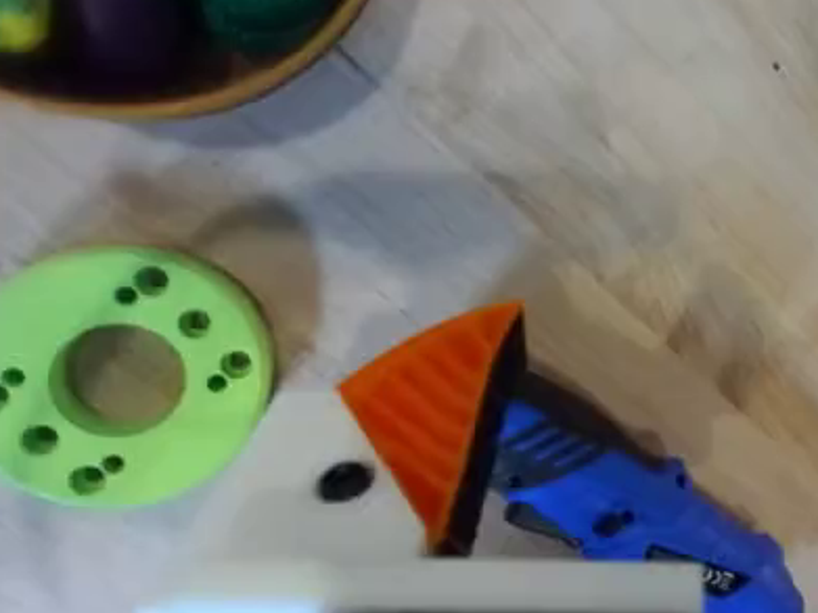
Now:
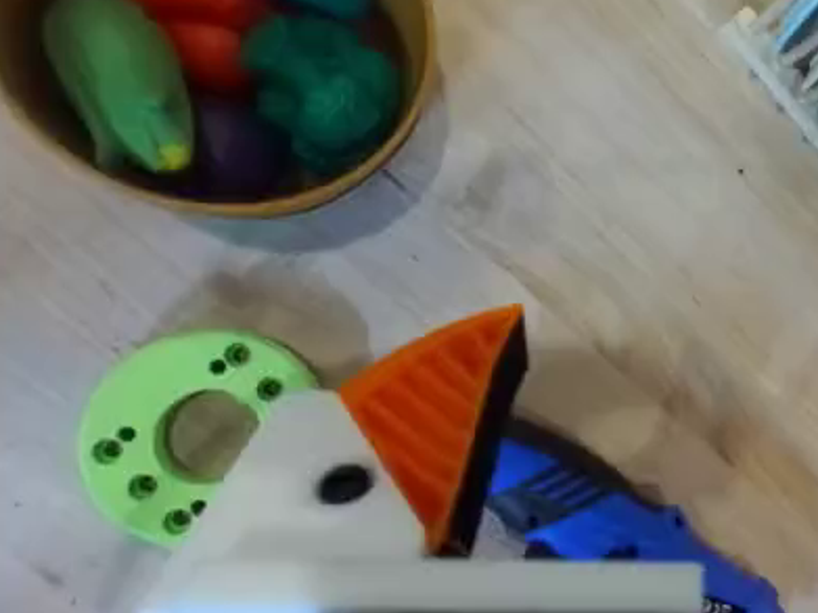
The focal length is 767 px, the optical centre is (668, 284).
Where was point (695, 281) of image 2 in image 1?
[713, 199]
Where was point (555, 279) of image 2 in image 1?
[548, 191]
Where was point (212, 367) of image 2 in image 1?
[119, 296]
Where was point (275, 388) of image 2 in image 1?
[203, 321]
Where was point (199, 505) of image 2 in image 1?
[115, 461]
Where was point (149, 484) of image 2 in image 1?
[49, 436]
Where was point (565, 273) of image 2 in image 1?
[561, 184]
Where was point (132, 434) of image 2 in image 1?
[21, 376]
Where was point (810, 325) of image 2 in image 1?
out of view
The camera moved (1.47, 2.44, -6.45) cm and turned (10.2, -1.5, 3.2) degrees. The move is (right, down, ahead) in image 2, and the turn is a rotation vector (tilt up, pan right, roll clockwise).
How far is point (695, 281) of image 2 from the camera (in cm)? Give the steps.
Same point in image 1: (713, 199)
Lens distortion: small
Without the rotation = (713, 199) rotated by (-10.2, 1.5, -3.2) degrees = (732, 333)
Shift in y = 333 - 281 = 52 px
Pixels from centre = 333 - 284 = 49 px
Depth = (focal length * move down - pixels from centre * move ahead) / shift = (767 * 2.44 - 49 * (-6.45)) / 52 = (1871.48 - (-316.05)) / 52 = 2187.53 / 52 = 42.1 cm
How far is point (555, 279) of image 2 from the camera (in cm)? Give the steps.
Same point in image 1: (548, 191)
Lens distortion: small
Without the rotation = (548, 191) rotated by (-10.2, 1.5, -3.2) degrees = (568, 334)
Shift in y = 334 - 279 = 55 px
Pixels from centre = 334 - 284 = 50 px
Depth = (focal length * move down - pixels from centre * move ahead) / shift = (767 * 2.44 - 50 * (-6.45)) / 55 = (1871.48 - (-322.5)) / 55 = 2193.98 / 55 = 39.9 cm
